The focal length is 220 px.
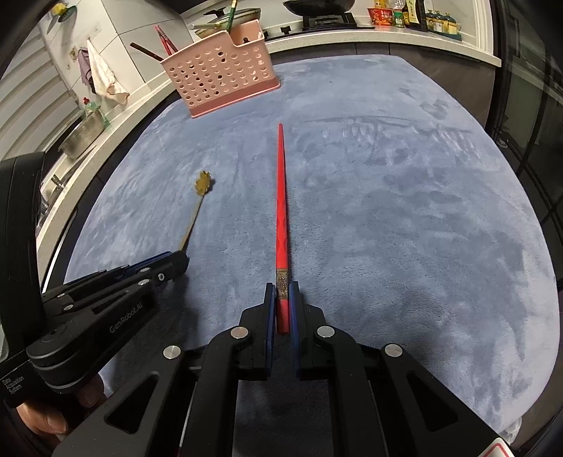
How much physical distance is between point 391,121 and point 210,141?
242mm

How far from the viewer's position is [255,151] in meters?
0.232

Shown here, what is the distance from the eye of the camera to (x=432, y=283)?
113 mm

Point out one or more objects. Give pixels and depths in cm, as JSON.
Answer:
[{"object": "red chopstick", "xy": [281, 200], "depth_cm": 17.1}, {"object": "spoon", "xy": [197, 207], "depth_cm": 20.9}, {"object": "blue mat", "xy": [404, 210], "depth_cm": 14.5}, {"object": "basket", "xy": [221, 77], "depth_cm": 30.2}]

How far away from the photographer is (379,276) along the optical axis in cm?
12.7

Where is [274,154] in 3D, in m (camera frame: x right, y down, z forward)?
(-0.008, -0.087, 0.219)

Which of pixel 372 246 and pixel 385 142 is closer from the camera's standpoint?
pixel 372 246

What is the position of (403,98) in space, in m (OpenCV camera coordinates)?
(0.170, -0.195, 0.229)

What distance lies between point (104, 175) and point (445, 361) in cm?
70.0

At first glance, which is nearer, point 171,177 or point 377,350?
point 377,350

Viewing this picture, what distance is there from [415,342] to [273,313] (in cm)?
8.6

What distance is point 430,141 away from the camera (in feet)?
0.572

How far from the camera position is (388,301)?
11.7 cm

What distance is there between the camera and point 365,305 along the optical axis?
0.121 metres

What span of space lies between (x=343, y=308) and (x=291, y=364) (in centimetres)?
4.7

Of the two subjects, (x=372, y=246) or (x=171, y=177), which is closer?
(x=372, y=246)

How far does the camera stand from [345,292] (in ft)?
0.422

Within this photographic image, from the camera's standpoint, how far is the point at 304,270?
14.4 centimetres
